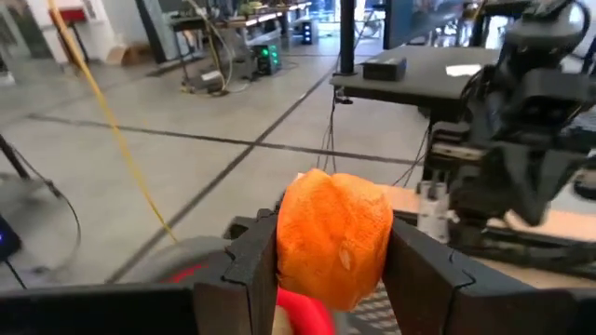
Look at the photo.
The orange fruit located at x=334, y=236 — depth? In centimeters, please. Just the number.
8.9
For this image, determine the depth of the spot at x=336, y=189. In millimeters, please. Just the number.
94
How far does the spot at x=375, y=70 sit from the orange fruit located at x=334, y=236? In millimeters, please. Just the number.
1028
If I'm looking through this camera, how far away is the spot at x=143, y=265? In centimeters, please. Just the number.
29.4
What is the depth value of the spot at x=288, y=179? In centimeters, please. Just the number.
229.4
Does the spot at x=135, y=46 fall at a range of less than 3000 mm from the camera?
nope
